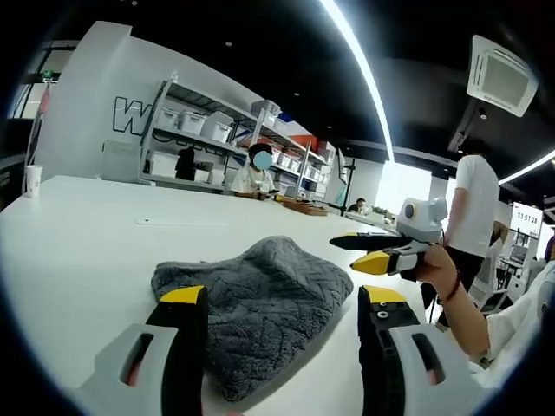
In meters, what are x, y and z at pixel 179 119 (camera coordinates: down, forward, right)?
(-1.073, 1.786, -1.214)

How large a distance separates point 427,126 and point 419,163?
1962mm

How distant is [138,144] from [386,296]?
108.51 inches

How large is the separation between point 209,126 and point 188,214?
1919 millimetres

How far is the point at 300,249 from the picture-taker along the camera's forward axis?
302mm

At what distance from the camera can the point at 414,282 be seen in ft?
1.27

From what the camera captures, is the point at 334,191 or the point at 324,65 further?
the point at 334,191

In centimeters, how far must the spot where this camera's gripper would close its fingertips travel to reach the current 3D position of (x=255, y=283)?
7.6

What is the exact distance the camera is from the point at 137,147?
1.35 metres

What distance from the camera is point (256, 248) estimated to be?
25.0 centimetres

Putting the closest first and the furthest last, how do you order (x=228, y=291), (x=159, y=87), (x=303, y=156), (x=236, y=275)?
(x=228, y=291), (x=236, y=275), (x=159, y=87), (x=303, y=156)

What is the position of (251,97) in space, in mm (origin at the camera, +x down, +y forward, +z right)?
(-2114, 3024, -565)

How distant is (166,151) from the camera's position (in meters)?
2.18

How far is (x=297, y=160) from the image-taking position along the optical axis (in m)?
3.73

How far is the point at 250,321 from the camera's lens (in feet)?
0.41

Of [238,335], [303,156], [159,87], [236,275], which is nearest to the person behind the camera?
[238,335]

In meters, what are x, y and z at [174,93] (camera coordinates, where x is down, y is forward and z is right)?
(-1.480, 1.727, -1.363)

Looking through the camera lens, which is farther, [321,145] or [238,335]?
[321,145]

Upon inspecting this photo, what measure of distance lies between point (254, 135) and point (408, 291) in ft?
8.42

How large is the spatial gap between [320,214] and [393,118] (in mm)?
3345

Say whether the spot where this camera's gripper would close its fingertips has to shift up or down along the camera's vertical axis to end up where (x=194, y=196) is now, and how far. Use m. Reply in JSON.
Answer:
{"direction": "up", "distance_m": 0.113}

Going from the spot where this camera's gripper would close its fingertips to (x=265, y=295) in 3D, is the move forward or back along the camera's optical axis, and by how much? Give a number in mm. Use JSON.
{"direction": "forward", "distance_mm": 51}

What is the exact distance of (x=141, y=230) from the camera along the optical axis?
0.30m

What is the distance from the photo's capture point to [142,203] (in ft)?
1.60

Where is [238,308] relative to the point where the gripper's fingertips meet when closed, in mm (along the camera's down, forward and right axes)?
(41, 23, -35)

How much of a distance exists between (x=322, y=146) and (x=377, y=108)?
2763mm
